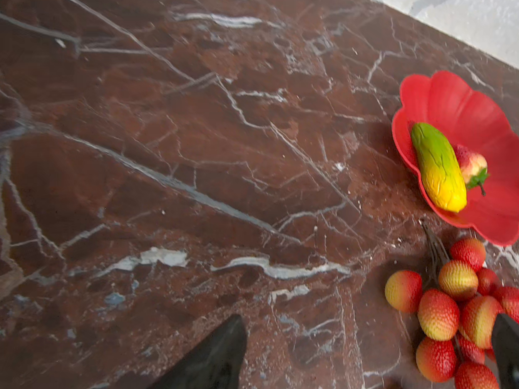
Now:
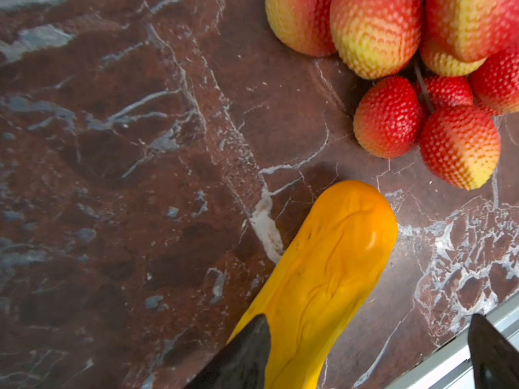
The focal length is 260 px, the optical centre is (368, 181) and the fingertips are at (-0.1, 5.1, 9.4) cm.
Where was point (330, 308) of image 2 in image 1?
out of view
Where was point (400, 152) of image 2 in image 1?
[441, 380]
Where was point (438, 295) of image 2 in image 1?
out of view
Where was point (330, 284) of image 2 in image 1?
out of view
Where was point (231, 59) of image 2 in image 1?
[363, 305]
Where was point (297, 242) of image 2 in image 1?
out of view
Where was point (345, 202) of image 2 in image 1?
out of view
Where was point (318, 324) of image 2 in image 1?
out of view
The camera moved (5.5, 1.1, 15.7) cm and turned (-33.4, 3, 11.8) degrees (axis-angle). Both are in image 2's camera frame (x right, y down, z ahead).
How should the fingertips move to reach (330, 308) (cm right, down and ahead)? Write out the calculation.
Same point in image 1: out of view, so can't triangulate
Depth by eye ≈ 10.7 cm
Right of the camera ≈ -1.6 cm
Down from the camera ≈ 4.9 cm
From the fingertips = (right, down, depth) - fingertips = (-1.6, 4.9, 10.7) - (-0.1, 5.1, 9.4) = (-1.5, -0.2, 1.3) cm
Is that point where the fingertips would close? maybe
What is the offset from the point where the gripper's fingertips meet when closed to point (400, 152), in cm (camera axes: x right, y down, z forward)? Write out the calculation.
Same point in image 1: (441, 380)
Lens distortion: small, but non-square pixels can throw off triangulation
Depth by eye ≈ 14.1 cm
Right of the camera = (x - centre x) * depth / focal length = (400 - 368) * 14.1 / 260 = 1.7 cm
Down from the camera = (y - centre y) * depth / focal length = (152 - 181) * 14.1 / 260 = -1.6 cm
From the fingertips = (right, down, depth) - fingertips = (1.7, -1.6, 14.1) - (-0.1, 5.1, 9.4) = (1.8, -6.7, 4.7) cm
Is that point where the fingertips would close? no
